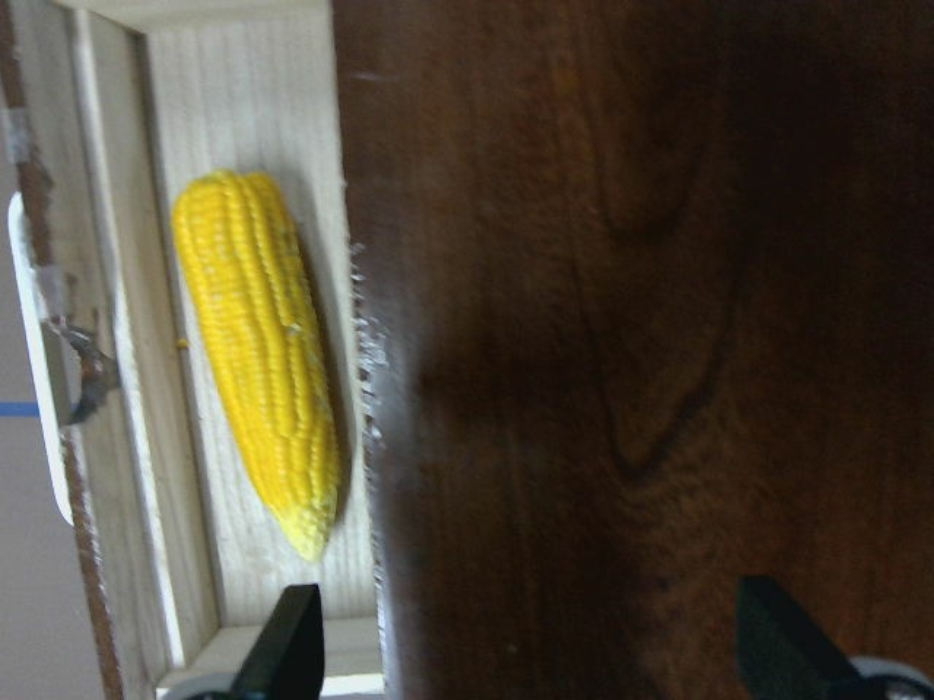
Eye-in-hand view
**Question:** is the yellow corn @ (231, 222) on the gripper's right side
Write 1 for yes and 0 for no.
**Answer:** 0

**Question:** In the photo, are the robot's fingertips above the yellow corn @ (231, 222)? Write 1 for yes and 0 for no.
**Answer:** 0

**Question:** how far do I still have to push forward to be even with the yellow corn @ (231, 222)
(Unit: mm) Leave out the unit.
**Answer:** 128

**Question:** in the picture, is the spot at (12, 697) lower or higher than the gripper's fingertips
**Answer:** lower

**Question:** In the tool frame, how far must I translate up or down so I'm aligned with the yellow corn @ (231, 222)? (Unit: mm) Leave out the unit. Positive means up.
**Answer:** 97

